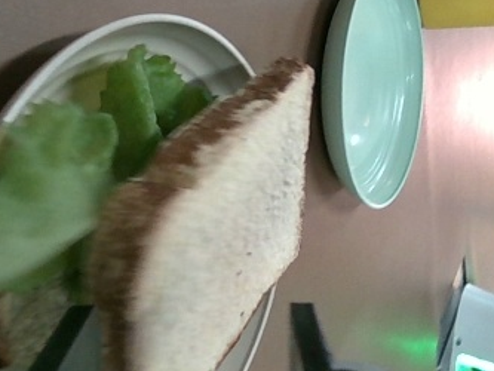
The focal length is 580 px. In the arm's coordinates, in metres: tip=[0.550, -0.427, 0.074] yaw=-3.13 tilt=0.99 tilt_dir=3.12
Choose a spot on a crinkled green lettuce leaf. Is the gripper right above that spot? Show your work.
Crinkled green lettuce leaf: at (49, 184)
Where the gripper would land: (138, 315)
Error right in the picture ≈ -0.011 m
Error up in the picture ≈ 0.040 m
Picture right, in the arm's axes = (cos(yaw), sin(yaw)) = (cos(-3.13), sin(-3.13)) = (-1.000, -0.012)
Picture up, in the arm's axes = (-sin(yaw), cos(yaw)) = (0.012, -1.000)
Move = error right × picture right + error up × picture up = -0.011 × (-1.000, -0.012) + 0.040 × (0.012, -1.000) = (0.011, -0.040) m
Target = tip + move = (0.550, -0.427) + (0.011, -0.040) = (0.561, -0.467) m
Length of the move = √(0.011² + (-0.040)²) = 0.041 m
Lined up (within 0.02 m)? 0.041 ≥ 0.02, so no
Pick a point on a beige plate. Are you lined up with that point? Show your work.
Beige plate: at (198, 37)
Where the gripper would land: (138, 315)
Error right in the picture ≈ 0.088 m
Error up in the picture ≈ 0.086 m
Picture right, in the arm's axes = (cos(yaw), sin(yaw)) = (cos(-3.13), sin(-3.13)) = (-1.000, -0.012)
Picture up, in the arm's axes = (-sin(yaw), cos(yaw)) = (0.012, -1.000)
Move = error right × picture right + error up × picture up = 0.088 × (-1.000, -0.012) + 0.086 × (0.012, -1.000) = (-0.087, -0.087) m
Target = tip + move = (0.550, -0.427) + (-0.087, -0.087) = (0.463, -0.514) m
Length of the move = √((-0.087)² + (-0.087)²) = 0.123 m
Lined up (within 0.02 m)? 0.123 ≥ 0.02, so no
